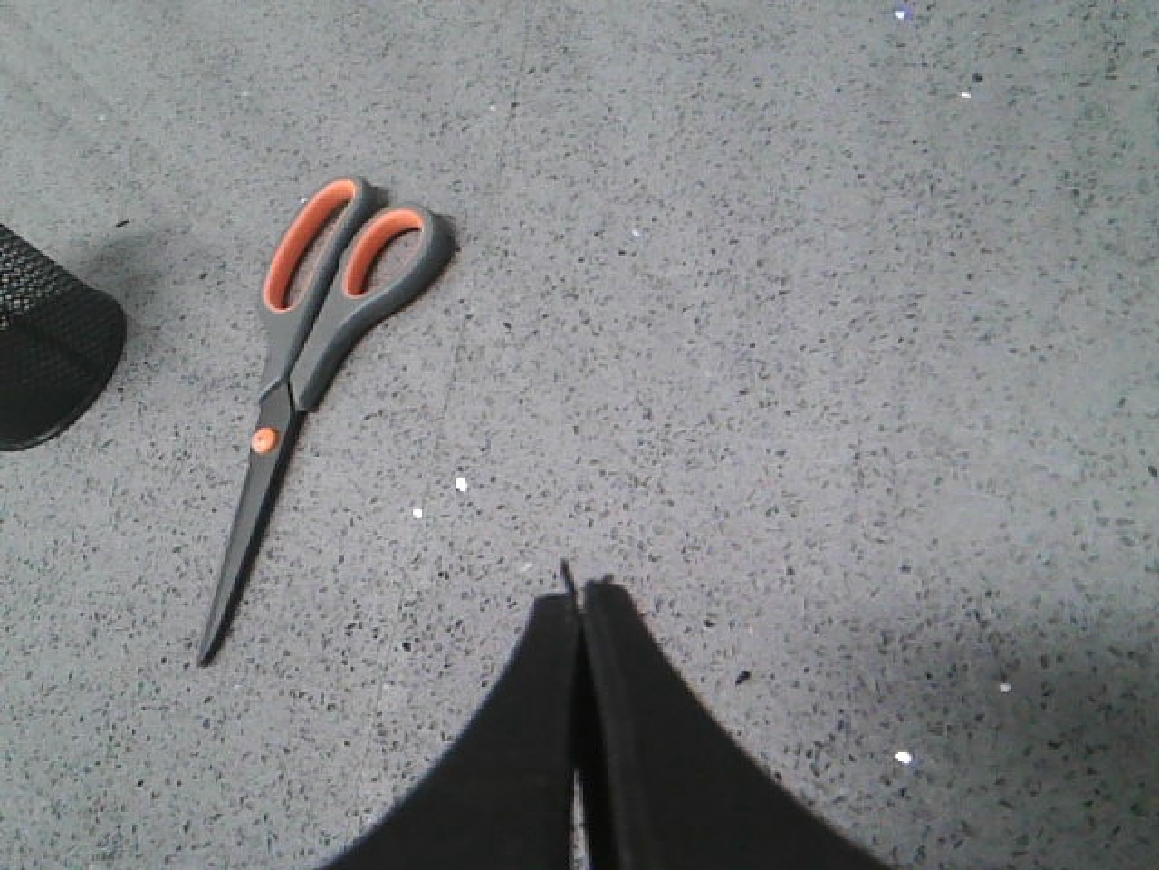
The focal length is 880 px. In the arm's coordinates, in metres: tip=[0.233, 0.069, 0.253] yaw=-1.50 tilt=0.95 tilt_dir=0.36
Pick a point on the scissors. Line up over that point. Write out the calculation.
Scissors: pixel (335, 240)
Where the gripper would land: (787, 791)
Gap right in the image ~ -0.146 m
Gap up in the image ~ 0.213 m
Image right, in the arm's axes = (cos(yaw), sin(yaw)) = (cos(-1.50), sin(-1.50)) = (0.071, -0.997)
Image up, in the arm's axes = (-sin(yaw), cos(yaw)) = (0.997, 0.071)
Move = gap right * image right + gap up * image up = -0.146 * (0.071, -0.997) + 0.213 * (0.997, 0.071) = (0.202, 0.161) m
Goal = tip + move = (0.233, 0.069) + (0.202, 0.161) = (0.435, 0.230) m
Distance to move = sqrt(0.202**2 + 0.161**2) = 0.258 m
Lined up to begin with (within 0.02 m)? 0.258 >= 0.02, so no
